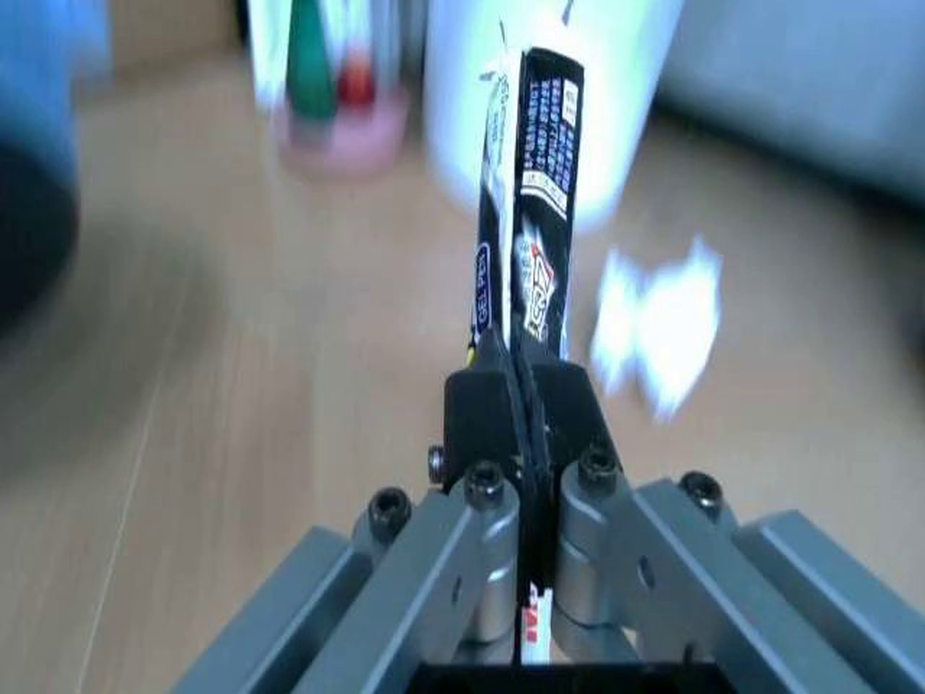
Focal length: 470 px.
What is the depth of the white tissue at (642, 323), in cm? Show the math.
Physical span ≈ 12.2 cm
Endpoints: (598, 317), (714, 334)
Apparent span = √((714 − 598)² + (334 − 317)²) = 117 px
Distance from the camera = focal length × physical span ÷ apparent span = 470 × 12.2 ÷ 117 = 49.0 cm
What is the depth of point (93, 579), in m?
0.328
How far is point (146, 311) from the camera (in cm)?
48.8
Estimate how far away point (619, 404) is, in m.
0.492
